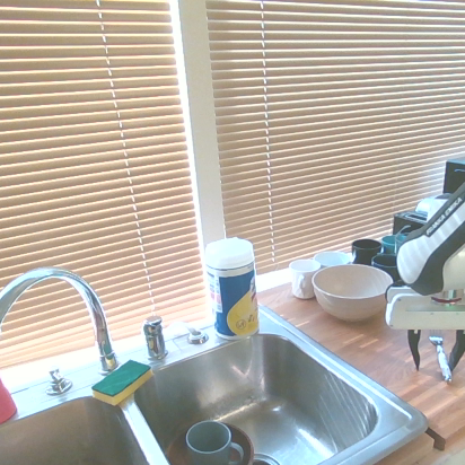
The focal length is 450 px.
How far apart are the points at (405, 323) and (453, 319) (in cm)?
8.4
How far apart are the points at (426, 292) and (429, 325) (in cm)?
19.2
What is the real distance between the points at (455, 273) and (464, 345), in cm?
26.5
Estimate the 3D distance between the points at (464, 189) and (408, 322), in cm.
34.0
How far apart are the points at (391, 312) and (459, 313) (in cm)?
12.2
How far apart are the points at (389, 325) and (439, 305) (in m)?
0.096
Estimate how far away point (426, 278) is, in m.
0.649
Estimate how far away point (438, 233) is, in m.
0.611
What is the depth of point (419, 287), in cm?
66.7
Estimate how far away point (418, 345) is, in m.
0.862
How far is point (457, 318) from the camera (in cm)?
82.2
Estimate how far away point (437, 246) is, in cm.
61.5
